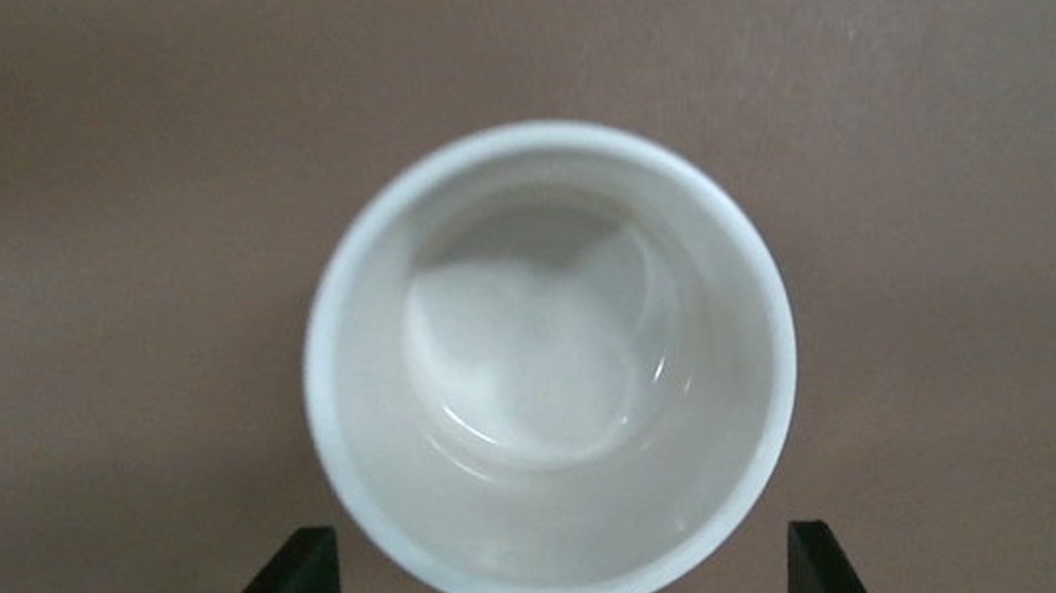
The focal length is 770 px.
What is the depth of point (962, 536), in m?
0.244
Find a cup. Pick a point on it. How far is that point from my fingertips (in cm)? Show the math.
Where the fingertips would meet: pixel (567, 534), depth ≈ 16.4 cm
Cup: pixel (554, 343), depth ≈ 22.6 cm
Ahead = object depth - fingertip depth = 22.6 - 16.4 = 6.2 cm
Right of the fingertips ≈ -0.8 cm
Down from the fingertips ≈ -3.4 cm
Straight-line distance = sqrt(ahead^2 + right^2 + down^2) = sqrt(6.2^2 + (-0.8)^2 + (-3.4)^2) = 7.1 cm
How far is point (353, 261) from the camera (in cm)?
20.1
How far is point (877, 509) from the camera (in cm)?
24.0
